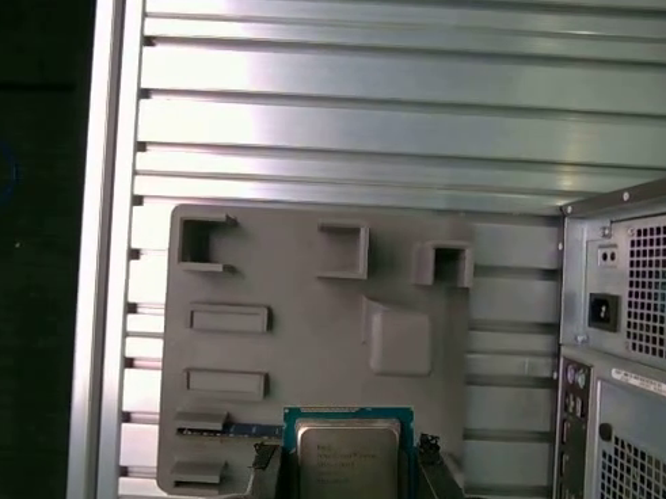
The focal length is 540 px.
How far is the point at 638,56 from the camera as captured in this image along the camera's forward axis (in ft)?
1.34

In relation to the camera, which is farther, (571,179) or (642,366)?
(571,179)

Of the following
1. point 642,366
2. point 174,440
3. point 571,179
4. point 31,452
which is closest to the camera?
point 642,366

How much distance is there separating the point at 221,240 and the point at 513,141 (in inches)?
8.94

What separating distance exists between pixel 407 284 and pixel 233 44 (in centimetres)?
22.0

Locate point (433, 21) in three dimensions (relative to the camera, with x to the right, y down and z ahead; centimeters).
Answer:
(7.5, -17.1, 40.4)

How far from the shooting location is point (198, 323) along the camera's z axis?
1.223ft

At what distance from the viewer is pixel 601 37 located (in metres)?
0.41

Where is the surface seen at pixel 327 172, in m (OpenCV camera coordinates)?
(-0.004, -0.056, 0.397)

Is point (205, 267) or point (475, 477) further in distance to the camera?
point (475, 477)

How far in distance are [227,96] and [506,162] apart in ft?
0.70

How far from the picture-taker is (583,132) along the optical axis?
0.40 metres

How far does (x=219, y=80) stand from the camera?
0.40 metres

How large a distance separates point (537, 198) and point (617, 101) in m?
0.10

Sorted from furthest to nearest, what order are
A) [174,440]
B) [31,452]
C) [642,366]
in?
[31,452], [174,440], [642,366]

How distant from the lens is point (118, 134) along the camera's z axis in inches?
15.51

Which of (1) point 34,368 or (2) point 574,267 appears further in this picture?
(1) point 34,368

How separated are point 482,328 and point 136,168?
28.2 centimetres

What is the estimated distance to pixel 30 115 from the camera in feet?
4.10

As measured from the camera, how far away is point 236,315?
1.226ft

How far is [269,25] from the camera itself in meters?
0.40

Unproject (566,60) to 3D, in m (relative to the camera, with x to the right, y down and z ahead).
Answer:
(0.175, -0.142, 0.406)

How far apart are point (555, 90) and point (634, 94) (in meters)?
0.06
